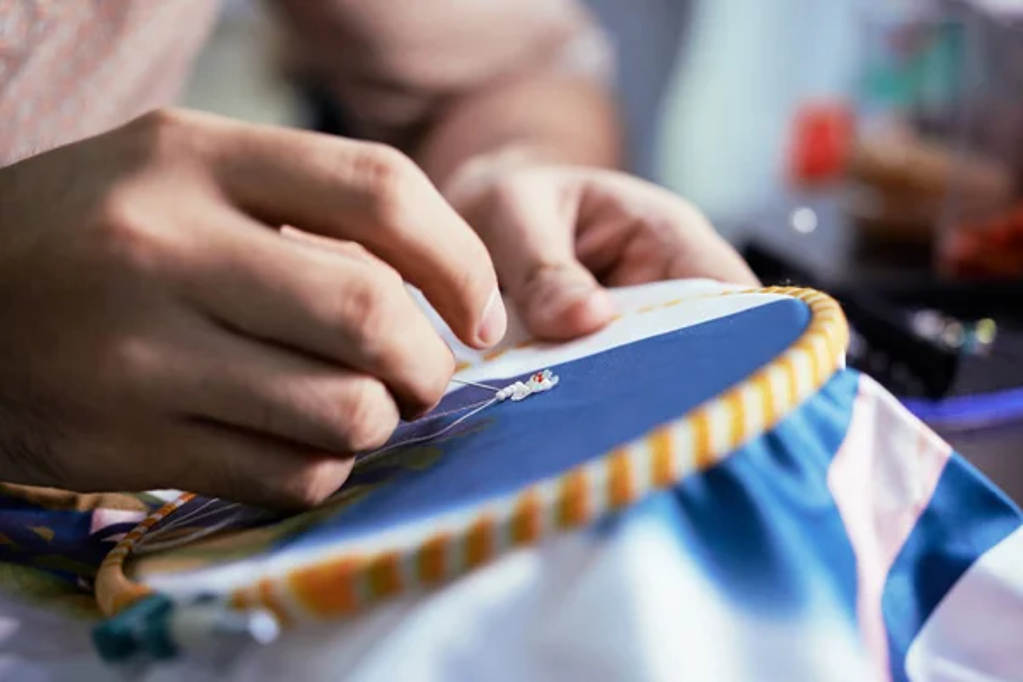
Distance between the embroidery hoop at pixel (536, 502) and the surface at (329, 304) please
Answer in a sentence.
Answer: The estimated distance from the surface at (329, 304) to the embroidery hoop at pixel (536, 502) is 3.4 in.
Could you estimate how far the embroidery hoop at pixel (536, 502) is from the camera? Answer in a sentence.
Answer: Measured from the camera, the embroidery hoop at pixel (536, 502) is 16.0 in away.
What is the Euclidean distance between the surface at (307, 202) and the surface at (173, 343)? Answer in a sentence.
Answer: From the surface at (307, 202) to the surface at (173, 343) it is 2.2 in.
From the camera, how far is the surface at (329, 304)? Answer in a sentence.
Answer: The distance between the lens and the surface at (329, 304) is 17.5 in.
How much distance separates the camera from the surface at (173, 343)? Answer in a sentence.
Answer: The surface at (173, 343) lies at roughly 17.7 in from the camera.
